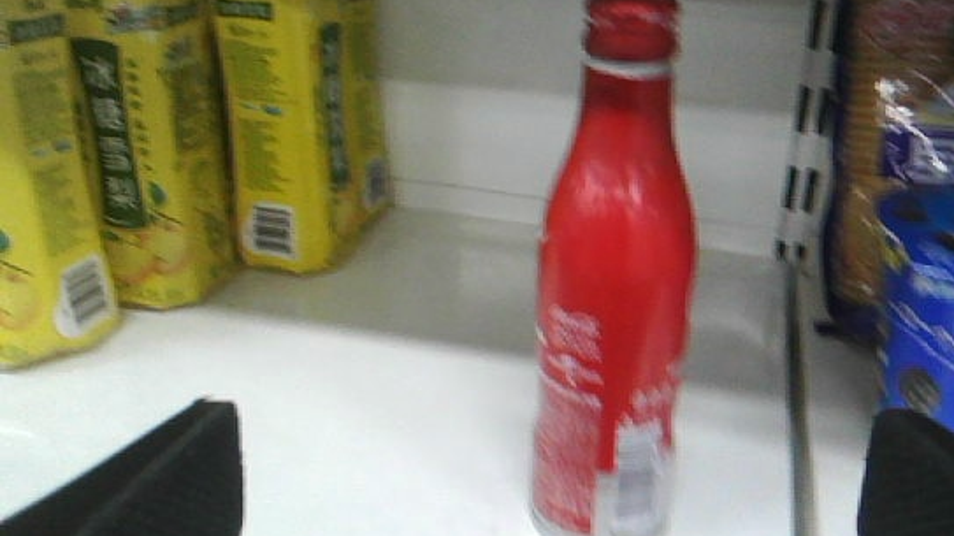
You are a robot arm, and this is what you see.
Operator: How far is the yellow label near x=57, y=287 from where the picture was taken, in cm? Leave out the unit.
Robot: 38.7
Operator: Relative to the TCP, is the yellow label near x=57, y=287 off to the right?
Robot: no
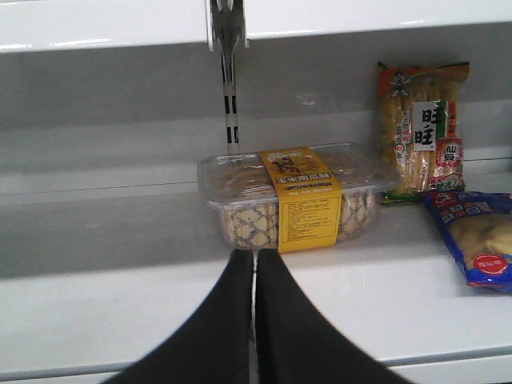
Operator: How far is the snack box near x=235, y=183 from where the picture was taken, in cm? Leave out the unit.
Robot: 48.9
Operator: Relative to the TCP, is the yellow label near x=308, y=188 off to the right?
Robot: yes
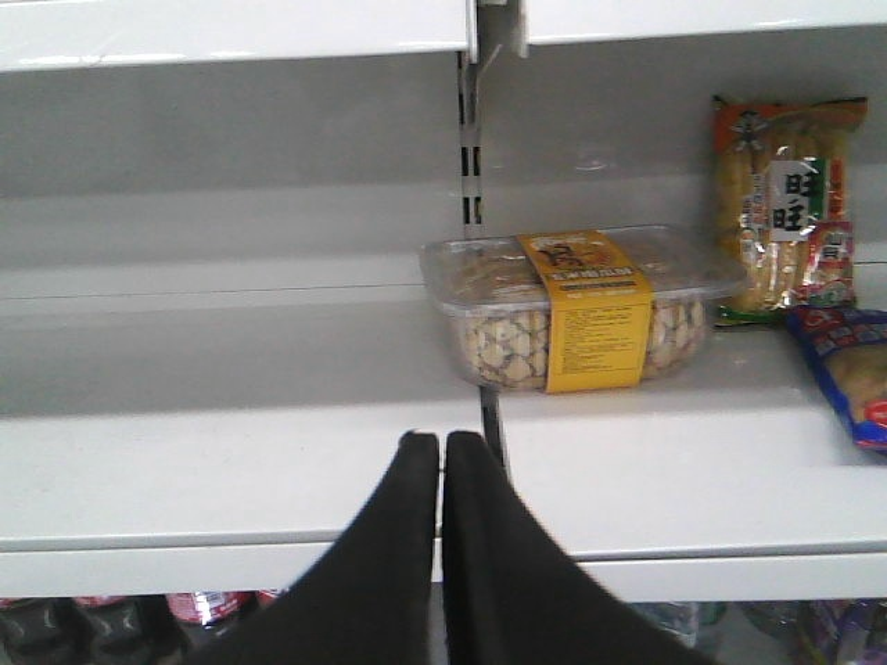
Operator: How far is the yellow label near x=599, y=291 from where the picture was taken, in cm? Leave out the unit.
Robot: 49.4
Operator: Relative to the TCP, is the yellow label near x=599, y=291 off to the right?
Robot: yes
